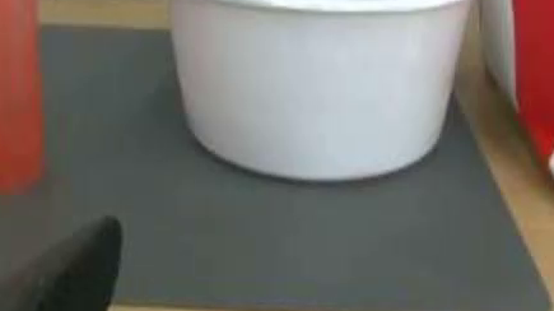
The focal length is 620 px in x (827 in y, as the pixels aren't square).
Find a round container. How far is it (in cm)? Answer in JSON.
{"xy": [315, 38], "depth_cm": 34.6}
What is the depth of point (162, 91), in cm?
50.9
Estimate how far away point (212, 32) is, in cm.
36.7
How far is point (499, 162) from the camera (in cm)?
43.9
